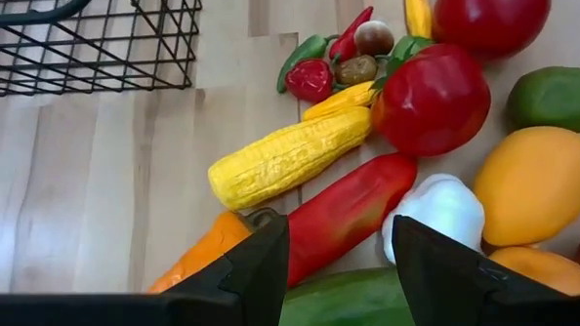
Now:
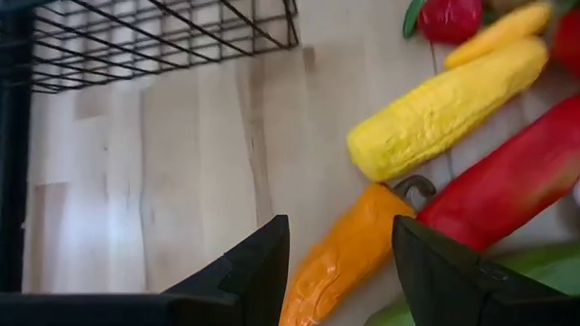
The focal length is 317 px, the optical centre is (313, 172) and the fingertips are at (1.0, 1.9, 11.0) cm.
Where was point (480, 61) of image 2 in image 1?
[320, 119]
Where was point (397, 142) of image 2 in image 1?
[244, 179]
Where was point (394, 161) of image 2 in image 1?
[241, 194]
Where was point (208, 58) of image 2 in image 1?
[108, 87]
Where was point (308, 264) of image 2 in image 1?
[161, 279]
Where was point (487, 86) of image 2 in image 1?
[321, 140]
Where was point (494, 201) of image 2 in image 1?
[316, 233]
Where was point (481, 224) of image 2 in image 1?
[306, 251]
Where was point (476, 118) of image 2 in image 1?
[310, 164]
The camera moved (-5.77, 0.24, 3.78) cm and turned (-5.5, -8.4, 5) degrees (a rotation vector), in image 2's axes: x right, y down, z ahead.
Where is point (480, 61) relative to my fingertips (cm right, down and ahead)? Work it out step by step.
Same point in image 1: (320, 119)
Lens distortion: small
Without the rotation = (320, 119) rotated by (5.5, 8.4, -5) degrees = (361, 84)
Disparity in x = 361 - 480 = -119 px
Pixels from centre = 361 - 313 = 48 px
Depth = (focal length · move right - pixels from centre · move ahead) / disparity = (317 · (-5.77) - 48 · 3.78) / (-119) = (-1829.09 - 181.44) / (-119) = -2010.53 / (-119) = 16.9 cm
Right of the camera = (x - centre x) · depth / focal length = (480 - 313) · 16.9 / 317 = 8.9 cm
Down from the camera = (y - centre y) · depth / focal length = (61 - 172) · 16.9 / 317 = -5.9 cm
From the fingertips = (right, down, depth) - fingertips = (8.9, -5.9, 16.9) - (1.0, 1.9, 11.0) = (7.9, -7.8, 5.9) cm
Between the fingers? no
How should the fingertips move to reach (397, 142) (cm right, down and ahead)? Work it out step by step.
Same point in image 1: (244, 179)
Lens distortion: small
Without the rotation = (244, 179) rotated by (5.5, 8.4, -5) degrees = (291, 153)
Disparity in x = 291 - 397 = -106 px
Pixels from centre = 291 - 313 = -22 px
Depth = (focal length · move right - pixels from centre · move ahead) / disparity = (317 · (-5.77) - (-22) · 3.78) / (-106) = (-1829.09 - (-83.16)) / (-106) = -1745.93 / (-106) = 16.5 cm
Right of the camera = (x - centre x) · depth / focal length = (397 - 313) · 16.5 / 317 = 4.4 cm
Down from the camera = (y - centre y) · depth / focal length = (142 - 172) · 16.5 / 317 = -1.6 cm
From the fingertips = (right, down, depth) - fingertips = (4.4, -1.6, 16.5) - (1.0, 1.9, 11.0) = (3.4, -3.5, 5.5) cm
Between the fingers? no
